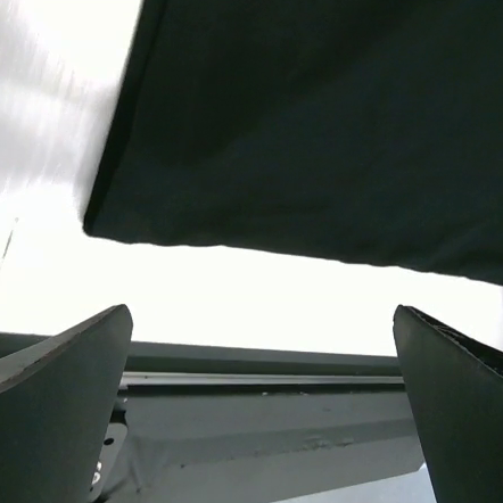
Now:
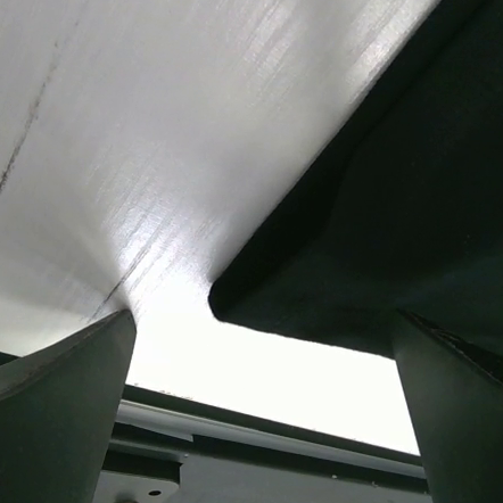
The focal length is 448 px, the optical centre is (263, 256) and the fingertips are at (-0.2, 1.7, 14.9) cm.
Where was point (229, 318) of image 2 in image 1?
[96, 232]
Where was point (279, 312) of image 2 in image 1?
[130, 221]
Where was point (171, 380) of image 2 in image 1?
[75, 310]
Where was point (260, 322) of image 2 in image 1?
[120, 233]
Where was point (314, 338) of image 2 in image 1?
[174, 241]
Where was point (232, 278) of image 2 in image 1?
[93, 200]
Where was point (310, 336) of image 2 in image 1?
[170, 240]
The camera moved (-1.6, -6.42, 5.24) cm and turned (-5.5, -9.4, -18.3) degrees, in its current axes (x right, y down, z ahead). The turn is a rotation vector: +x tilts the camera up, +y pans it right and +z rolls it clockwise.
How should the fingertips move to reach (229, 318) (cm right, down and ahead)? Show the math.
Same point in image 1: (96, 232)
Lens distortion: small
With the camera's turn undone = (96, 232) rotated by (5.5, 9.4, 18.3) degrees = (195, 153)
Disparity in y = 153 − 318 = -165 px
Pixels from centre = 153 − 256 = -103 px
Depth = (focal length × move down − pixels from centre × move ahead) / disparity = (448 × (-6.42) − (-103) × 5.24) / (-165) = (-2876.16 − (-539.72)) / (-165) = -2336.44 / (-165) = 14.2 cm
Right of the camera = (x − centre x) × depth / focal length = (229 − 263) × 14.2 / 448 = -1.1 cm
Down from the camera = (y − centre y) × depth / focal length = (318 − 256) × 14.2 / 448 = 2.0 cm
From the fingertips = (right, down, depth) − fingertips = (-1.1, 2.0, 14.2) − (-0.2, 1.7, 14.9) = (-0.9, 0.3, -0.7) cm
Between the fingers? yes
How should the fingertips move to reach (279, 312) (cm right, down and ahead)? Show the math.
Same point in image 1: (130, 221)
Lens distortion: small
With the camera's turn undone = (130, 221) rotated by (5.5, 9.4, 18.3) degrees = (228, 152)
Disparity in y = 152 − 312 = -160 px
Pixels from centre = 152 − 256 = -104 px
Depth = (focal length × move down − pixels from centre × move ahead) / disparity = (448 × (-6.42) − (-104) × 5.24) / (-160) = (-2876.16 − (-544.96)) / (-160) = -2331.2 / (-160) = 14.6 cm
Right of the camera = (x − centre x) × depth / focal length = (279 − 263) × 14.6 / 448 = 0.5 cm
Down from the camera = (y − centre y) × depth / focal length = (312 − 256) × 14.6 / 448 = 1.8 cm
From the fingertips = (right, down, depth) − fingertips = (0.5, 1.8, 14.6) − (-0.2, 1.7, 14.9) = (0.7, 0.1, -0.3) cm
Between the fingers? yes
